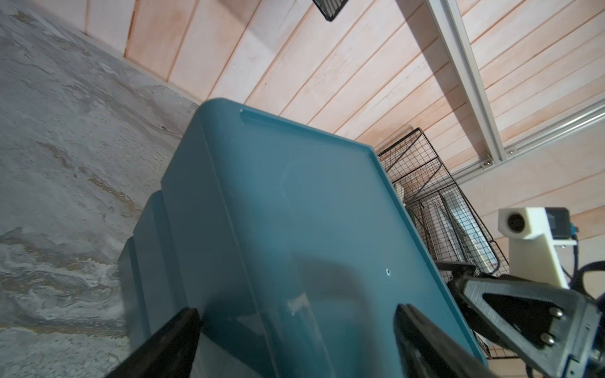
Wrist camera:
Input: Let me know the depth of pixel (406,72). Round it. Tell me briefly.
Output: Approximately 44 cm.
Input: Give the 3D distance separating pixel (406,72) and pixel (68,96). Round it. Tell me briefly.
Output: Somewhere around 55 cm.
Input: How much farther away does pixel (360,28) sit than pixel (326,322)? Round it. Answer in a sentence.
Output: The gap is 28 cm.
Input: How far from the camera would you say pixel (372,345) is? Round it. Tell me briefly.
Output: Maybe 10 cm.
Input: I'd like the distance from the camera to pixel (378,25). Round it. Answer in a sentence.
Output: It's about 37 cm away.
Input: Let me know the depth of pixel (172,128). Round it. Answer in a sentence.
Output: I'd estimate 33 cm.
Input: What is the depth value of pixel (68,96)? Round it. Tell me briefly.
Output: 26 cm, roughly.
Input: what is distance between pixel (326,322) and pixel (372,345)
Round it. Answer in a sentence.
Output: I'd say 3 cm.
